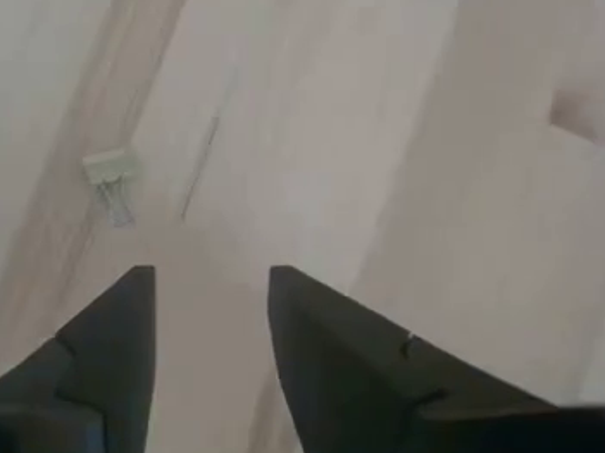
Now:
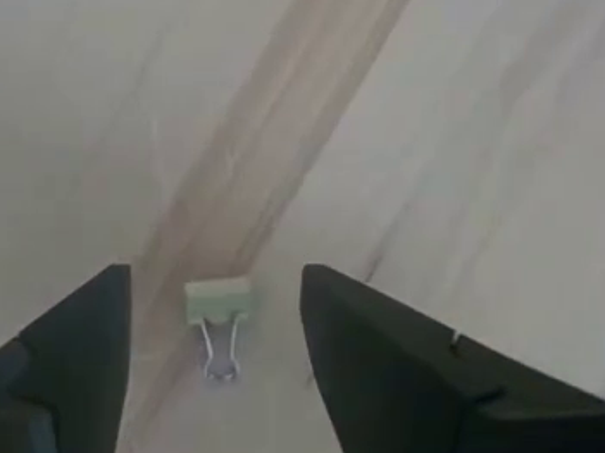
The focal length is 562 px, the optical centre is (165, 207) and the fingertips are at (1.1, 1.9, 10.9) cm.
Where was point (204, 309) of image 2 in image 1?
[101, 174]
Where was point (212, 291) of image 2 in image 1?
[103, 162]
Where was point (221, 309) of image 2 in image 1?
[112, 172]
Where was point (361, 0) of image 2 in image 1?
out of view
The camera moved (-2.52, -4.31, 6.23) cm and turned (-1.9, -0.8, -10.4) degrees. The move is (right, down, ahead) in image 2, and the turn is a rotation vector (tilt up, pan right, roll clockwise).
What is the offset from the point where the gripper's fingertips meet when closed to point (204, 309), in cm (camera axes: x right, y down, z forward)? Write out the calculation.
Match in image 1: (101, 174)
Lens distortion: small
Corrected for the turn = (101, 174) rotated by (1.9, 0.8, 10.4) degrees = (117, 145)
Disparity in y = 145 - 309 = -164 px
Pixels from centre = 145 - 207 = -62 px
Depth = (focal length · move down - pixels from centre · move ahead) / disparity = (562 · (-4.31) - (-62) · 6.23) / (-164) = (-2422.22 - (-386.26)) / (-164) = -2035.96 / (-164) = 12.4 cm
Right of the camera = (x - centre x) · depth / focal length = (204 - 165) · 12.4 / 562 = 0.9 cm
Down from the camera = (y - centre y) · depth / focal length = (309 - 207) · 12.4 / 562 = 2.3 cm
From the fingertips = (right, down, depth) - fingertips = (0.9, 2.3, 12.4) - (1.1, 1.9, 10.9) = (-0.2, 0.4, 1.5) cm
Is that point where the fingertips would close? maybe
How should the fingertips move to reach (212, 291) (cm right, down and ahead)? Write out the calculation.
Match in image 1: (103, 162)
Lens distortion: small
Corrected for the turn = (103, 162) rotated by (1.9, 0.8, 10.4) degrees = (122, 134)
Disparity in y = 134 - 291 = -157 px
Pixels from centre = 134 - 207 = -73 px
Depth = (focal length · move down - pixels from centre · move ahead) / disparity = (562 · (-4.31) - (-73) · 6.23) / (-157) = (-2422.22 - (-454.79)) / (-157) = -1967.43 / (-157) = 12.5 cm
Right of the camera = (x - centre x) · depth / focal length = (212 - 165) · 12.5 / 562 = 1.0 cm
Down from the camera = (y - centre y) · depth / focal length = (291 - 207) · 12.5 / 562 = 1.9 cm
From the fingertips = (right, down, depth) - fingertips = (1.0, 1.9, 12.5) - (1.1, 1.9, 10.9) = (-0.1, 0.0, 1.6) cm
Is that point where the fingertips would close? maybe
